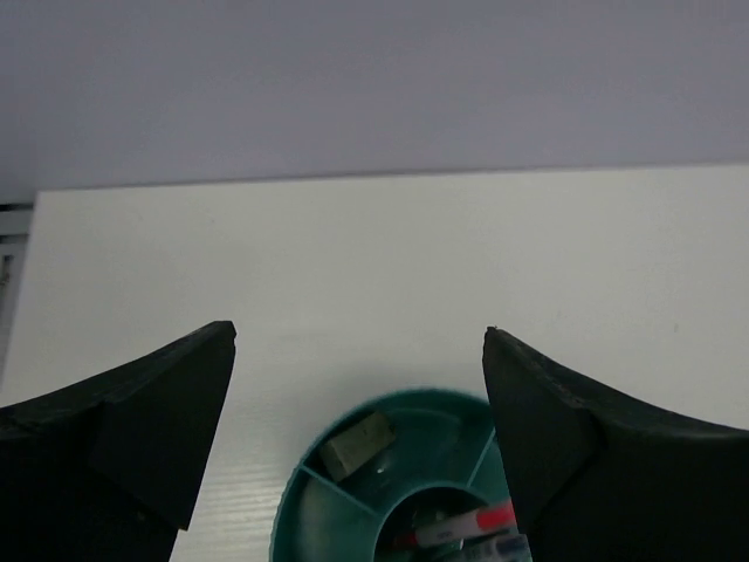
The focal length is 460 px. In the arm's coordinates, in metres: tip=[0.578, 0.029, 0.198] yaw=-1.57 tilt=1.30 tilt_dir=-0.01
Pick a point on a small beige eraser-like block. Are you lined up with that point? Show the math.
Small beige eraser-like block: at (355, 445)
Going straight down, the gripper lands at: (349, 416)
Gap right in the image ≈ 0.003 m
Gap up in the image ≈ -0.025 m
Image right, in the arm's axes = (cos(yaw), sin(yaw)) = (cos(-1.57), sin(-1.57)) = (0.001, -1.000)
Image up, in the arm's axes = (-sin(yaw), cos(yaw)) = (1.000, 0.001)
Move = gap right × image right + gap up × image up = 0.003 × (0.001, -1.000) + (-0.025) × (1.000, 0.001) = (-0.025, -0.003) m
Goal = tip + move = (0.578, 0.029) + (-0.025, -0.003) = (0.553, 0.026) m
Distance to move = √((-0.025)² + (-0.003)²) = 0.025 m
Lined up (within 0.02 m)? 0.025 ≥ 0.02, so no
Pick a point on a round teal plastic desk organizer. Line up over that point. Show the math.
Round teal plastic desk organizer: at (464, 477)
Going straight down, the gripper lands at: (349, 416)
Gap right in the image ≈ 0.054 m
Gap up in the image ≈ -0.039 m
Image right, in the arm's axes = (cos(yaw), sin(yaw)) = (cos(-1.57), sin(-1.57)) = (0.001, -1.000)
Image up, in the arm's axes = (-sin(yaw), cos(yaw)) = (1.000, 0.001)
Move = gap right × image right + gap up × image up = 0.054 × (0.001, -1.000) + (-0.039) × (1.000, 0.001) = (-0.039, -0.054) m
Goal = tip + move = (0.578, 0.029) + (-0.039, -0.054) = (0.539, -0.025) m
Distance to move = √((-0.039)² + (-0.054)²) = 0.067 m
Lined up already (within 0.02 m)? 0.067 ≥ 0.02, so no
